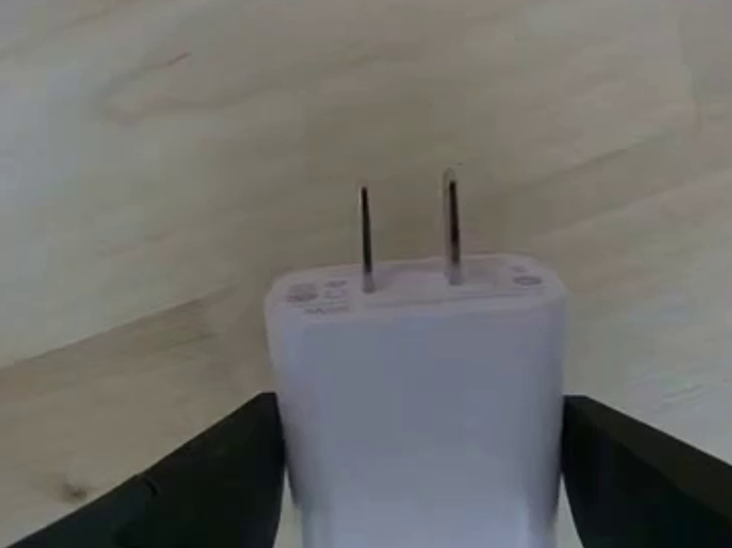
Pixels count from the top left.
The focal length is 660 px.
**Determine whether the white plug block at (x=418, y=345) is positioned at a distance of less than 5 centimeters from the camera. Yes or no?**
no

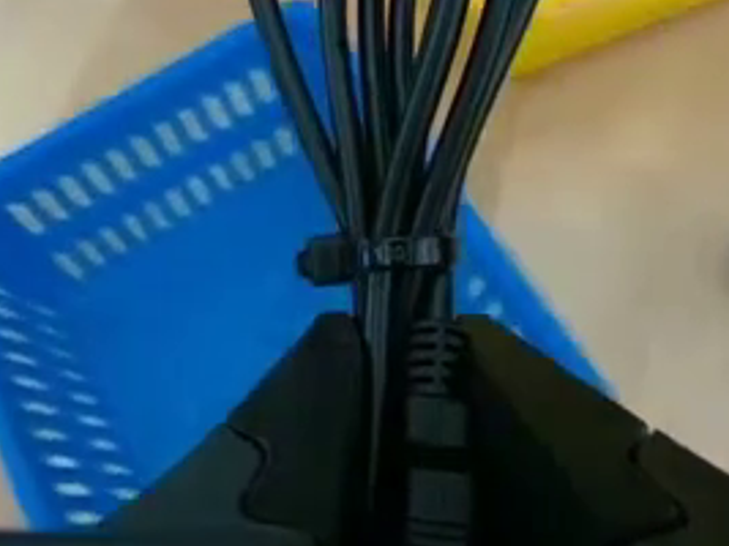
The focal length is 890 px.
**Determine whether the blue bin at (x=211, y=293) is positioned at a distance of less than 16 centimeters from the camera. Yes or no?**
no

